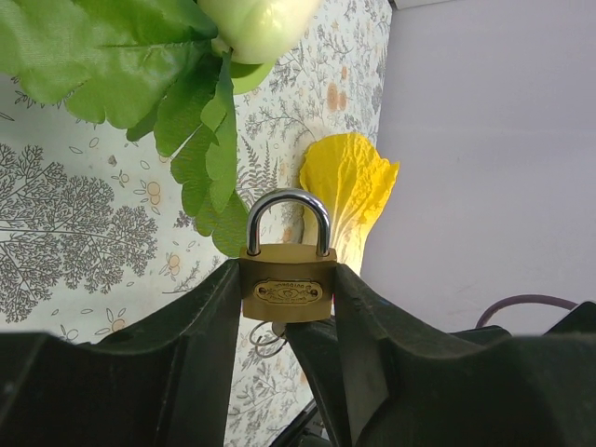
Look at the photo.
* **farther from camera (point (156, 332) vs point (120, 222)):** point (120, 222)
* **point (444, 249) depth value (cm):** 71
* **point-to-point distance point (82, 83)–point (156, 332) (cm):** 10
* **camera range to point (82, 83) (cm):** 13
